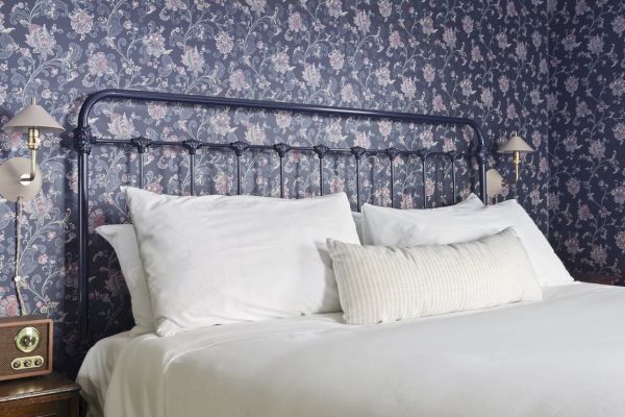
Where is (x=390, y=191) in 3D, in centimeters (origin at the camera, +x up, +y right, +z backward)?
(8, 36, -305)

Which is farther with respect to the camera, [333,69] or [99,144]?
[333,69]

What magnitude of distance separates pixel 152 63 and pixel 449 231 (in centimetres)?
127

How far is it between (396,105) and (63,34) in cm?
153

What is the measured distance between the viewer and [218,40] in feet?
8.36

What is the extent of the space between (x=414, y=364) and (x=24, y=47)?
1.64 metres

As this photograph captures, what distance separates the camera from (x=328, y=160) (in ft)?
9.37

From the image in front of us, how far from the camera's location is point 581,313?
6.42ft

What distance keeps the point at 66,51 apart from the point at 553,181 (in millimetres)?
2773

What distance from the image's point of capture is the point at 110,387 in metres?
1.85

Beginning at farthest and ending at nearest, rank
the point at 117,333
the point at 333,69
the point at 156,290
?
1. the point at 333,69
2. the point at 117,333
3. the point at 156,290

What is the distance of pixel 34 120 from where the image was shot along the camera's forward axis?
1.98 m

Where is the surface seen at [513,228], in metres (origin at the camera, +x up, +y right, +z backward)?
(-0.08, 0.77, -2.51)

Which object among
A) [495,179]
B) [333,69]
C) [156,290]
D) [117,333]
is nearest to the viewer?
[156,290]

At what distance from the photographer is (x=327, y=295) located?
6.94 feet

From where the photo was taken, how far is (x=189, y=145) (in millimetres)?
2416

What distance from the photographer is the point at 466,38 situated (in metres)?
3.40

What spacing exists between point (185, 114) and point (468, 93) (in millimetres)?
1613

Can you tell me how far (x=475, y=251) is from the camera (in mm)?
2199

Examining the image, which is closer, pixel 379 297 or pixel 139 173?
pixel 379 297

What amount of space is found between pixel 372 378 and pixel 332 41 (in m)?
1.92

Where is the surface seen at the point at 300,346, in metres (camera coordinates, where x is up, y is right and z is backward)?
(-0.34, -0.03, -1.59)

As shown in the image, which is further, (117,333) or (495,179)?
(495,179)
